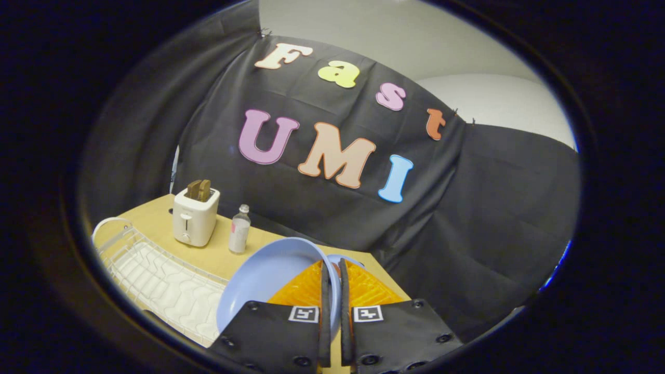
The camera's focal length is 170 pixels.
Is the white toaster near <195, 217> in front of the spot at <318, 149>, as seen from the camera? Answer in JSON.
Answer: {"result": true}
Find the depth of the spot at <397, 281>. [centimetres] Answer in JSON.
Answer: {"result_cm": 108.4}
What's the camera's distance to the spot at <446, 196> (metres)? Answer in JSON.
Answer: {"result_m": 1.086}
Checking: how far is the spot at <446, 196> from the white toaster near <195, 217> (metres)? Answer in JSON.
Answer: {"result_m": 1.444}
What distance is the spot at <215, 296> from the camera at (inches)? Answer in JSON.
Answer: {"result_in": 10.1}
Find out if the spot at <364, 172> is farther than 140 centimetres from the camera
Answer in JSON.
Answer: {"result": false}
